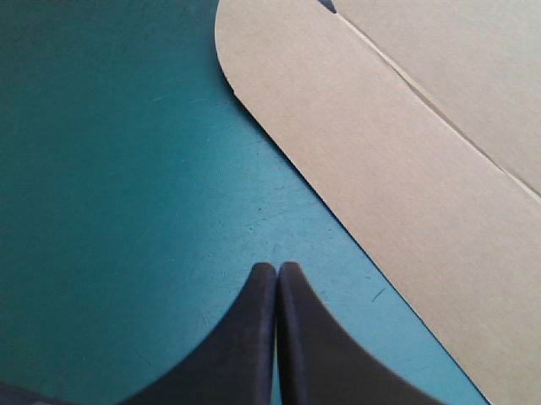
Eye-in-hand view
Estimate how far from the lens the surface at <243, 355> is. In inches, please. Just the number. 2.9
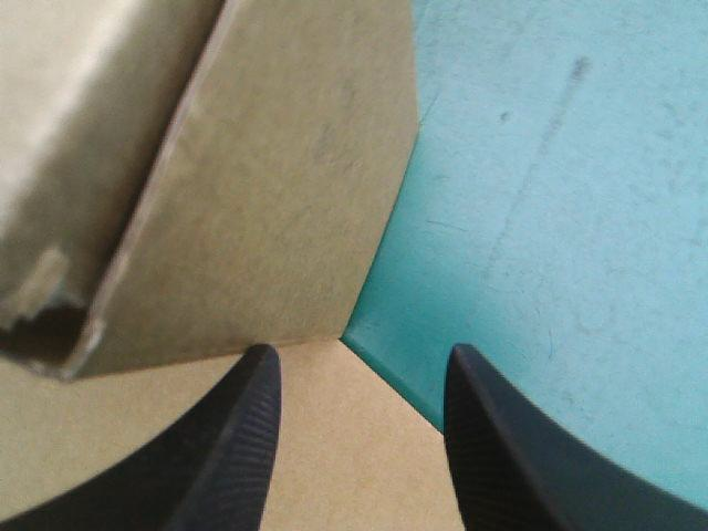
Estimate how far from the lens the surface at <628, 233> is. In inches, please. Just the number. 9.1
